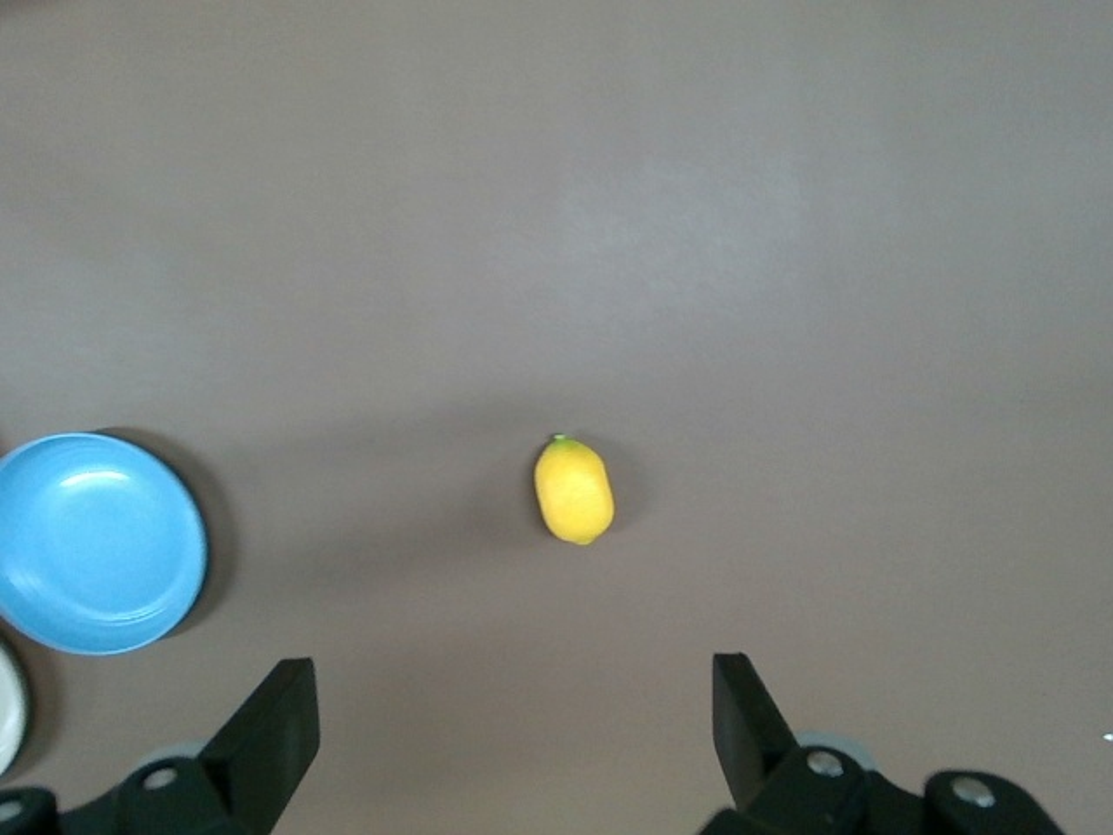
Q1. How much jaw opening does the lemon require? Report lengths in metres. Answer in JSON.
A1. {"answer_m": 0.059}

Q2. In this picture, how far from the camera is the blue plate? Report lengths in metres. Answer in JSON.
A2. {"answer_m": 0.587}

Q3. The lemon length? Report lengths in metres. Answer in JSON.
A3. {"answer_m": 0.089}

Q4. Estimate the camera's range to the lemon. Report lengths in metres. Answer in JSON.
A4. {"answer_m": 0.534}

